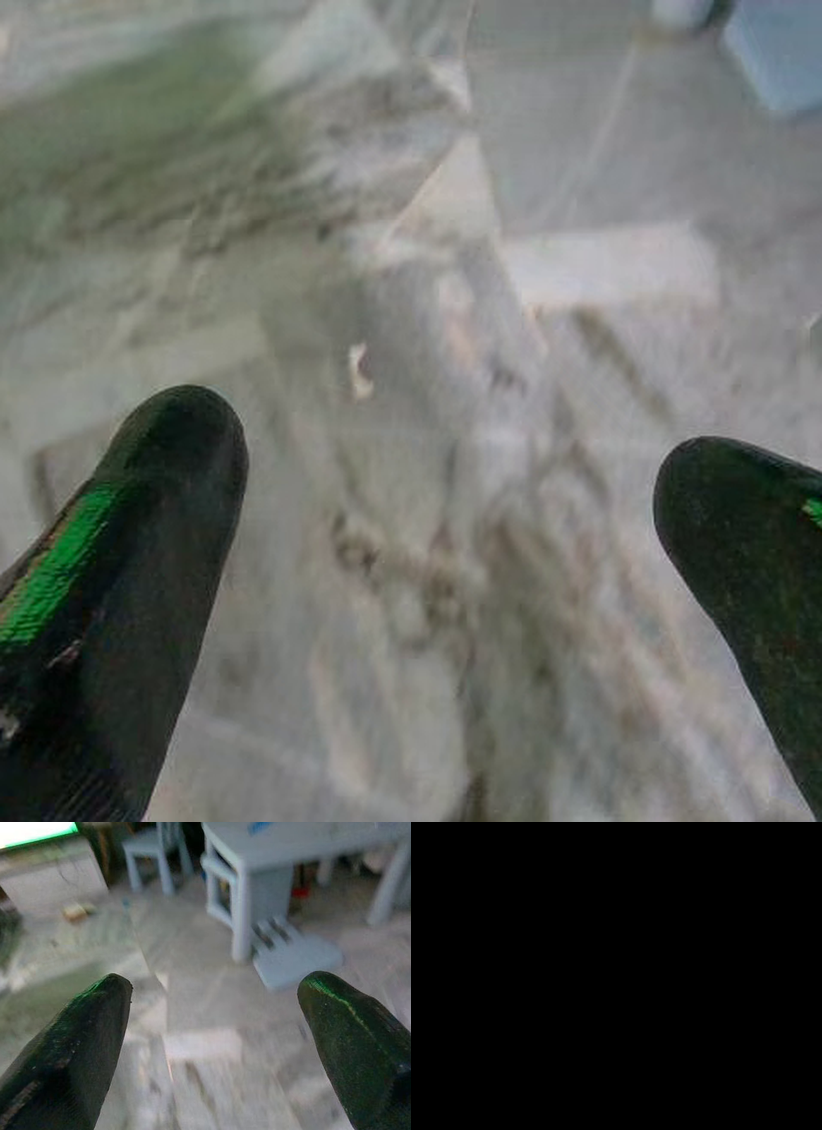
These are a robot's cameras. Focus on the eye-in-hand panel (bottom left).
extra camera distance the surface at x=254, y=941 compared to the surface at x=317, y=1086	0.375m
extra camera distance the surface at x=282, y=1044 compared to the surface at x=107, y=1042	0.796m
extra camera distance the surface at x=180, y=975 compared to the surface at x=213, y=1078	0.287m
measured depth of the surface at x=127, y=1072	0.876m
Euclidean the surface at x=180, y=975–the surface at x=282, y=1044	0.488m
